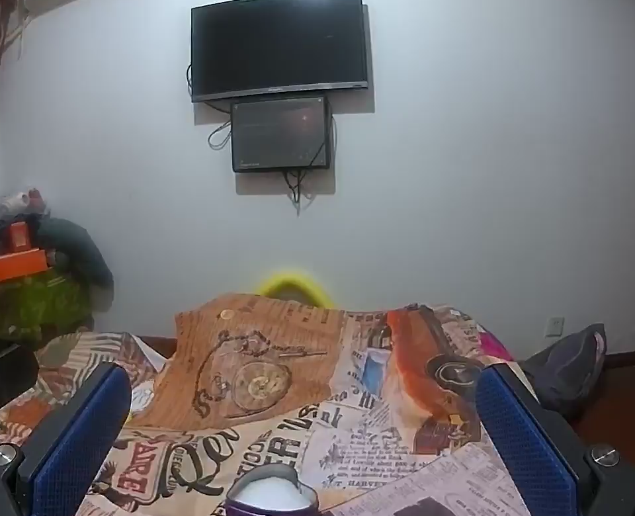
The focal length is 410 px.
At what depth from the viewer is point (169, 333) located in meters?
1.86

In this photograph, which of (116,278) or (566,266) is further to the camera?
(116,278)

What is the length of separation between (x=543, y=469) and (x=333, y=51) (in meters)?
1.63

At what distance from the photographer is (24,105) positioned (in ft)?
5.62

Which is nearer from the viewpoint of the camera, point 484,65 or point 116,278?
point 484,65

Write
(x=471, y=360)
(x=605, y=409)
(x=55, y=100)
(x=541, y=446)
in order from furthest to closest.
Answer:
(x=55, y=100) > (x=605, y=409) > (x=471, y=360) > (x=541, y=446)

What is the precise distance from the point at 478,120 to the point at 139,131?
1.48 m

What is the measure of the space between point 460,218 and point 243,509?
4.809 ft

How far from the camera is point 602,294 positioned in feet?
5.24

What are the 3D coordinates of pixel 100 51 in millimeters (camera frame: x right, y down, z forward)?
(-1057, -1017, 1623)

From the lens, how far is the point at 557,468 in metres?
0.07

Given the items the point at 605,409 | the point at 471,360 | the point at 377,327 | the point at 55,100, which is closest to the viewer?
the point at 471,360

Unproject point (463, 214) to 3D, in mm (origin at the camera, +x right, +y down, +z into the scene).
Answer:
(600, -179, 1602)

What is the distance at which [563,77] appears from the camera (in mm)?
1416

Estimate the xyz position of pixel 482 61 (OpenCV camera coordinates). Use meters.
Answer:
(0.691, -0.806, 1.457)

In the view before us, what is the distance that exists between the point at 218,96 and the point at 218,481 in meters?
1.47

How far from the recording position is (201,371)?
0.84 meters

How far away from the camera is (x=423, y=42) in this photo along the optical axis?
1473 millimetres

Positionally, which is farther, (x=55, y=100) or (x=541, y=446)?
(x=55, y=100)

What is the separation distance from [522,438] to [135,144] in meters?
1.92

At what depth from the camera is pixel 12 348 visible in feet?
0.42

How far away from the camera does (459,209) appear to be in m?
1.60

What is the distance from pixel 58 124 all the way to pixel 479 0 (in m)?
2.09
